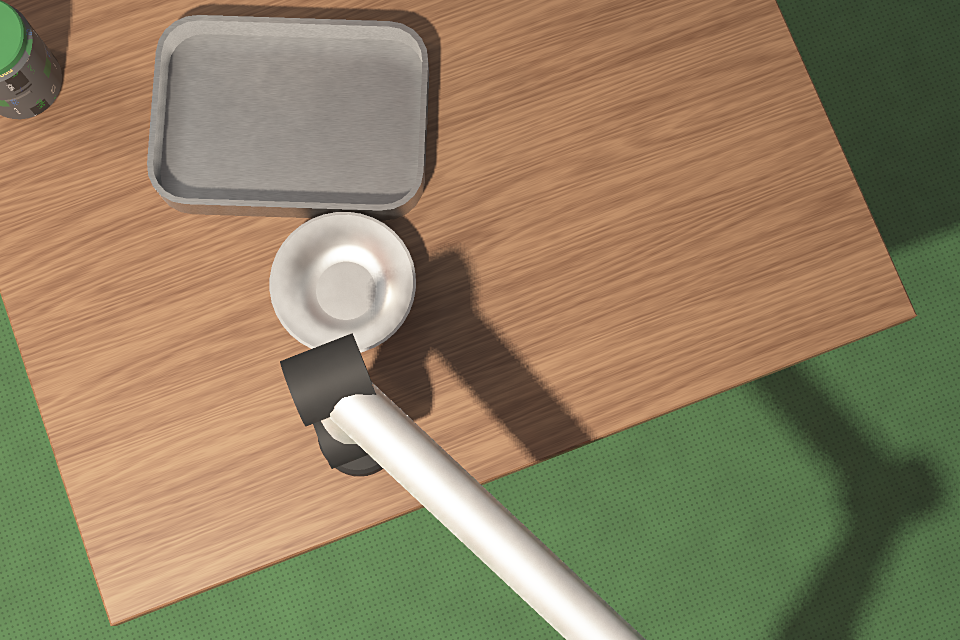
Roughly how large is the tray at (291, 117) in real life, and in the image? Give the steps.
True size: about 28.9 cm
Opposite edges: (151, 113), (426, 122)
Apparent size = sqrt((426 - 151)^2 + (122 - 113)^2) = 275 px
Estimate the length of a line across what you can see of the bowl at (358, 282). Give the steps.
True size: about 15.0 cm
Opposite edges: (270, 275), (415, 287)
Apparent size = sqrt((415 - 270)^2 + (287 - 275)^2) = 145 px
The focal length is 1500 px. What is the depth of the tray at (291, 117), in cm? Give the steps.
Distance from the camera = focal length * true size / apparent size = 1500 * 28.9 / 275 = 157.6 cm
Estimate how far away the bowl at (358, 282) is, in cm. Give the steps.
Distance from the camera = focal length * true size / apparent size = 1500 * 15.0 / 145 = 155.2 cm
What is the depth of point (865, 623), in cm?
219.8
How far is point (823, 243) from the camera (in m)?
1.596
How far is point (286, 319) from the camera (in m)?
1.543
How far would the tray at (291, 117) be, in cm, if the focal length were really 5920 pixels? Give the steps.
Distance from the camera = focal length * true size / apparent size = 5920 * 28.9 / 275 = 622.1 cm
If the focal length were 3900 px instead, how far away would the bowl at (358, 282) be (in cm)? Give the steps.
Distance from the camera = focal length * true size / apparent size = 3900 * 15.0 / 145 = 403.4 cm
